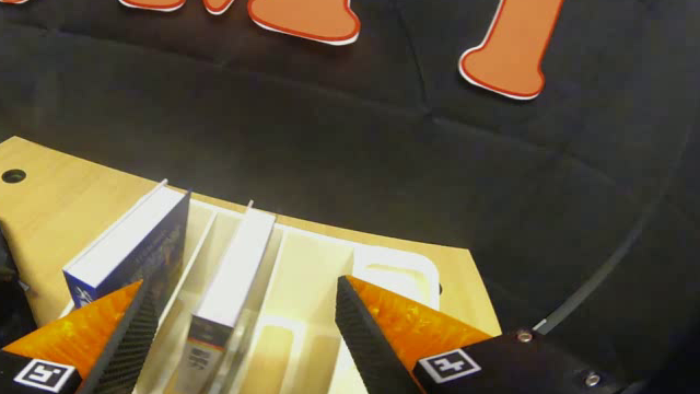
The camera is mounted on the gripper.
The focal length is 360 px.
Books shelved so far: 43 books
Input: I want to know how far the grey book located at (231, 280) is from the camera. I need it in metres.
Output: roughly 0.246 meters
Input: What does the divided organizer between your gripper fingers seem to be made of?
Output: Plastic
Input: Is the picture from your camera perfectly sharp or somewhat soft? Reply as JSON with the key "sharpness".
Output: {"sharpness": "somewhat soft"}
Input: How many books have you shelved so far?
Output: 43 books
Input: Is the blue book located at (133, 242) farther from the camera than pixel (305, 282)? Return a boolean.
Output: false
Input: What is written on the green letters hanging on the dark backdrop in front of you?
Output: The letters are orange, not green.
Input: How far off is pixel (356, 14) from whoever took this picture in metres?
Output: roughly 0.425 meters
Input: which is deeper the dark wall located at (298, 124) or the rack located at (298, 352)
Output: the dark wall
